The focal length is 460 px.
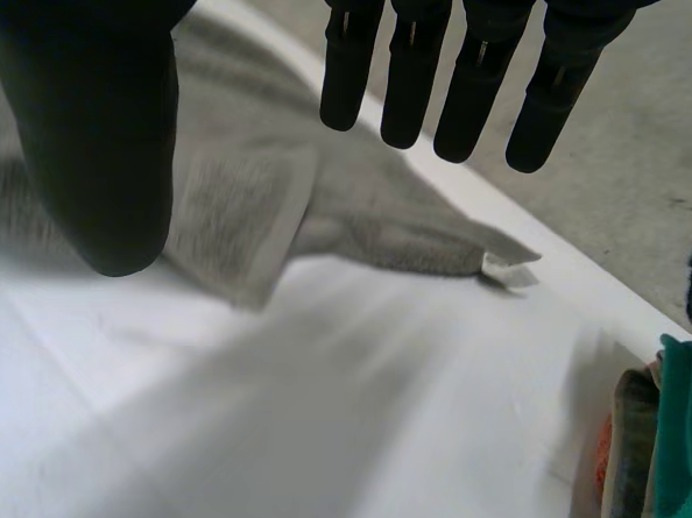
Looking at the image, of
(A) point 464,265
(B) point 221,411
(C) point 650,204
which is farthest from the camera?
(C) point 650,204

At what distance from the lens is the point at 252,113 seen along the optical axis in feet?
1.270

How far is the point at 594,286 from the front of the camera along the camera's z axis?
19.56 inches

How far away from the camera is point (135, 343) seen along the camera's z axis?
0.618 ft

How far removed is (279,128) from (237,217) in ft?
0.462

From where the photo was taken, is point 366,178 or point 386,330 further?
point 366,178

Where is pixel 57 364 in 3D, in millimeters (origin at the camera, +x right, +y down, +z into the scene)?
(-107, 39, 168)

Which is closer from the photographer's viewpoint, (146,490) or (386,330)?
(146,490)

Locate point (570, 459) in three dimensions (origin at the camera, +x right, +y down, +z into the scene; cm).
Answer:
(12.6, 11.2, 25.9)

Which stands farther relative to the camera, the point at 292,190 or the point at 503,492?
the point at 292,190

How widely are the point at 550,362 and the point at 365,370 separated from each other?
0.164m

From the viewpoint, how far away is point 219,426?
7.06 inches

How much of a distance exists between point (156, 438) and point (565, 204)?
541 mm

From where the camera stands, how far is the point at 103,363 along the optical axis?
0.578 ft

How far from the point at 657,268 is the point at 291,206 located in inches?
18.15

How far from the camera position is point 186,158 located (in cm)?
29.5

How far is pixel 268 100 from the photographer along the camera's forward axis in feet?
1.406

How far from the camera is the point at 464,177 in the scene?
569mm

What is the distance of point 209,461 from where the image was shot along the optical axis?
16.8 cm

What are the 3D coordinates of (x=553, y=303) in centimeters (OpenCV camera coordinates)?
(18.3, 3.9, 40.6)

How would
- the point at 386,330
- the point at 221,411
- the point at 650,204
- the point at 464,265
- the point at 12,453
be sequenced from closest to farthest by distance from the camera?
the point at 12,453 → the point at 221,411 → the point at 386,330 → the point at 464,265 → the point at 650,204

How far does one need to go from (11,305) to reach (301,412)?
0.405ft

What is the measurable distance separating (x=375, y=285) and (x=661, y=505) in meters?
0.174
